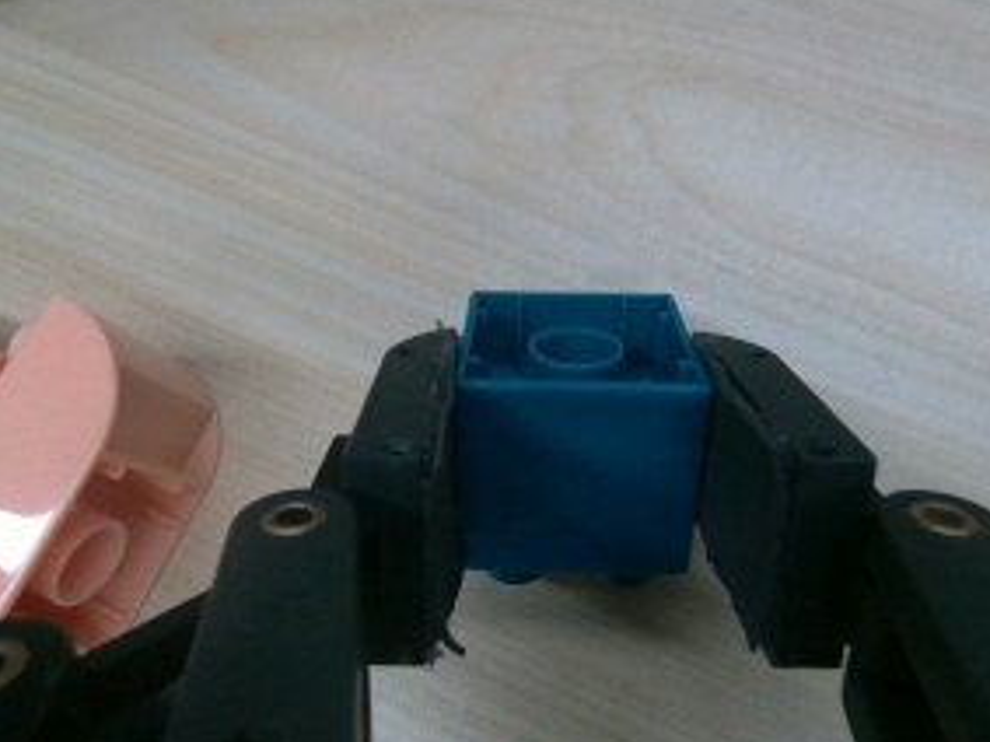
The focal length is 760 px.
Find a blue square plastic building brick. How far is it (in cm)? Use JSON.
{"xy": [578, 379], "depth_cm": 8.8}
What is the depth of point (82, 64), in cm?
15.9
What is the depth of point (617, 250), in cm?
13.5
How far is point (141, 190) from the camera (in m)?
0.15
